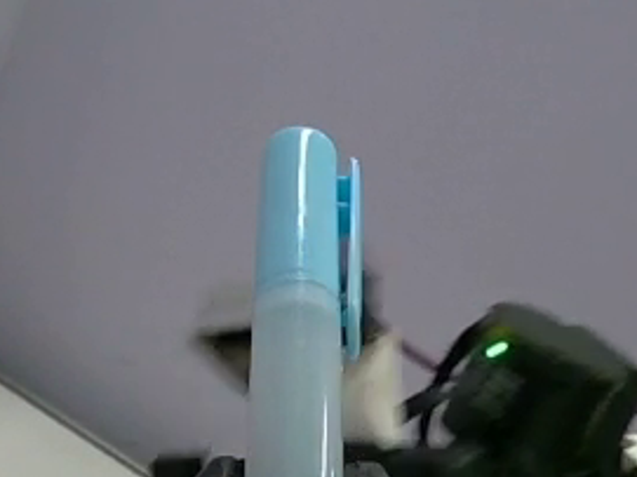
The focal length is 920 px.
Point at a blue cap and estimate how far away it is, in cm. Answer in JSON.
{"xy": [297, 198], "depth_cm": 15.9}
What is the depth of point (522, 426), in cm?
34.0
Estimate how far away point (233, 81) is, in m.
0.853
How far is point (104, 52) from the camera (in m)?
0.892
